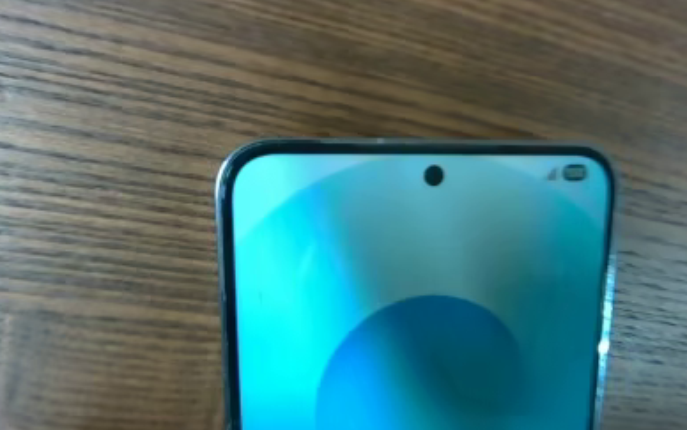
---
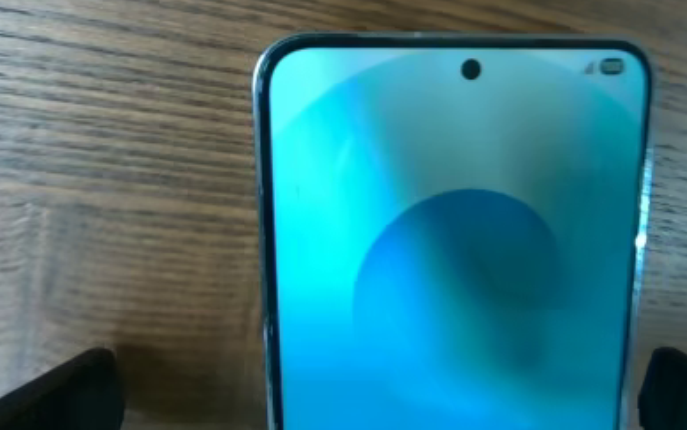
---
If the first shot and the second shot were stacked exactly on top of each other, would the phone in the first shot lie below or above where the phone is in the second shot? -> Below
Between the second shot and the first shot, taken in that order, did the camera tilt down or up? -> Up
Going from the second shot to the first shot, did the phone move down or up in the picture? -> Down
